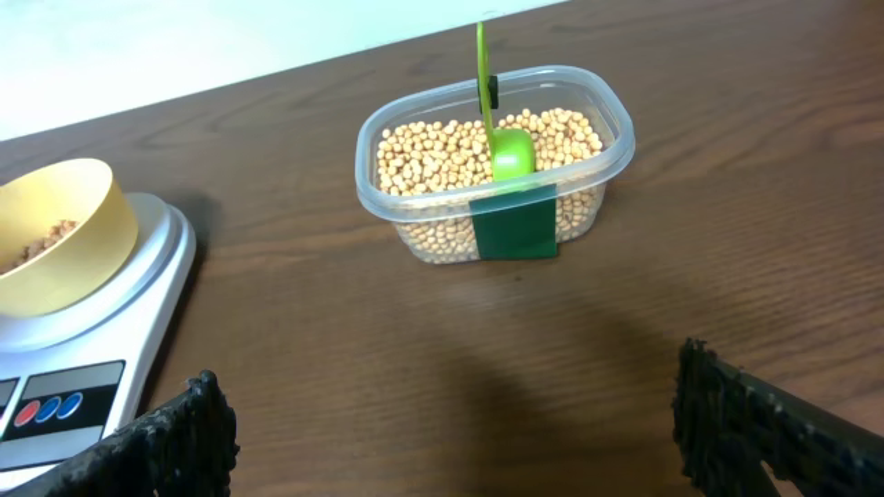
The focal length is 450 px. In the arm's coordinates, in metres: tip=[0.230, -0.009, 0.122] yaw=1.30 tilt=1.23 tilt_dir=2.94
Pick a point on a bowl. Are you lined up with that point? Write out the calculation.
Bowl: at (69, 191)
Spot straight below the gripper: below the image
Error right in the image ≈ -0.294 m
Error up in the image ≈ 0.220 m
Image right, in the arm's axes = (cos(yaw), sin(yaw)) = (cos(1.30), sin(1.30)) = (0.267, 0.964)
Image up, in the arm's axes = (-sin(yaw), cos(yaw)) = (-0.964, 0.267)
Move = error right * image right + error up * image up = -0.294 * (0.267, 0.964) + 0.220 * (-0.964, 0.267) = (-0.291, -0.225) m
Target = tip + move = (0.230, -0.009) + (-0.291, -0.225) = (-0.061, -0.234) m
Distance to move = sqrt((-0.291)^2 + (-0.225)^2) = 0.368 m
Lined up (within 0.02 m)? 0.368 >= 0.02, so no
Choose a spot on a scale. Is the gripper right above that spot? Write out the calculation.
Scale: at (78, 352)
Spot straight below the gripper: below the image
Error right in the image ≈ -0.252 m
Error up in the image ≈ 0.108 m
Image right, in the arm's axes = (cos(yaw), sin(yaw)) = (cos(1.30), sin(1.30)) = (0.267, 0.964)
Image up, in the arm's axes = (-sin(yaw), cos(yaw)) = (-0.964, 0.267)
Move = error right * image right + error up * image up = -0.252 * (0.267, 0.964) + 0.108 * (-0.964, 0.267) = (-0.171, -0.214) m
Target = tip + move = (0.230, -0.009) + (-0.171, -0.214) = (0.059, -0.223) m
Distance to move = sqrt((-0.171)^2 + (-0.214)^2) = 0.274 m
Lined up (within 0.02 m)? 0.274 >= 0.02, so no
